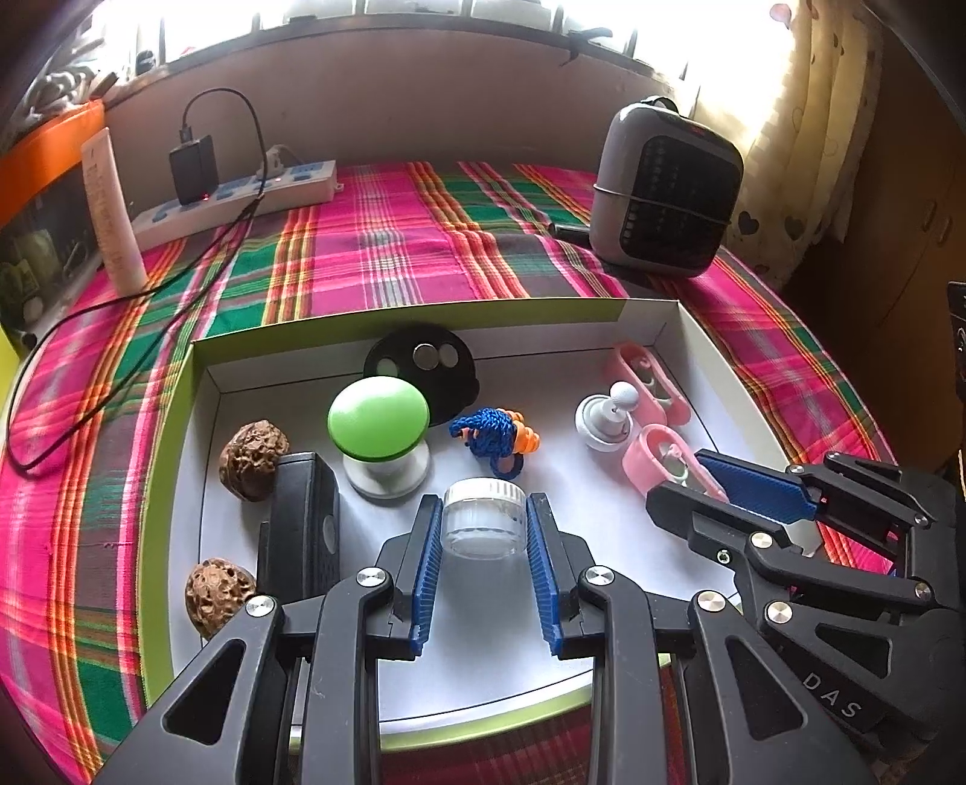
Report x, y, z in inches for the power strip, relative to the camera, with axes x right, y down, z forward.
(-6.3, -8.2, 10.5)
in camera coordinates (x right, y down, z forward), what is the position of the green-topped knob? use inches.
(-1.3, 0.1, 4.5)
